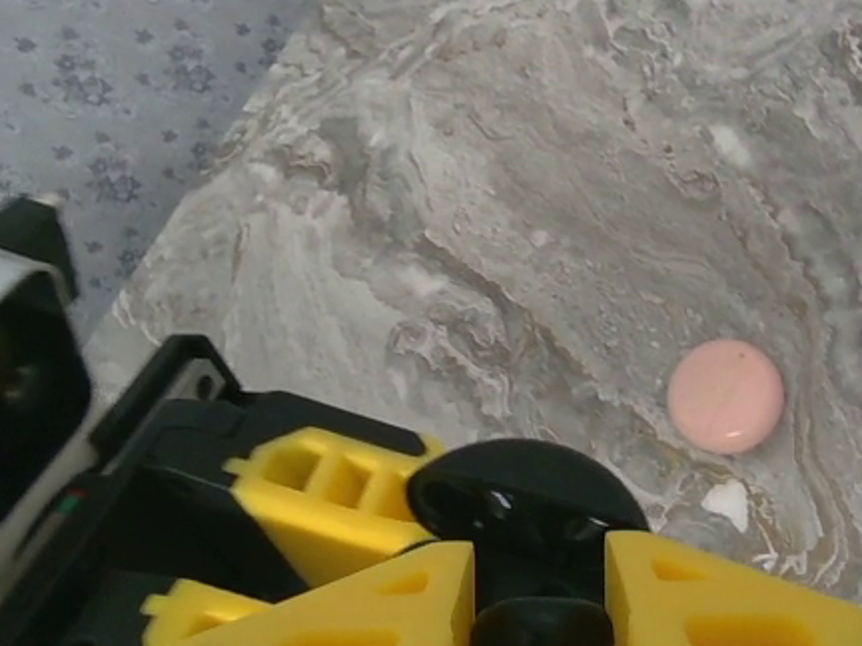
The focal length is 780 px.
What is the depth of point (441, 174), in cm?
50.4
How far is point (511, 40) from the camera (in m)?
0.523
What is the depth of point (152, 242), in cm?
71.2
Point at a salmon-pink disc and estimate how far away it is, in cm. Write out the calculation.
Location: (725, 395)
Edge pixels: (685, 437), (765, 357)
Apparent size = sqrt((765 - 685)**2 + (437 - 357)**2) = 113 px
True size ~ 4.8 cm
Distance from the camera = focal length * true size / apparent size = 780 * 4.8 / 113 = 33.1 cm
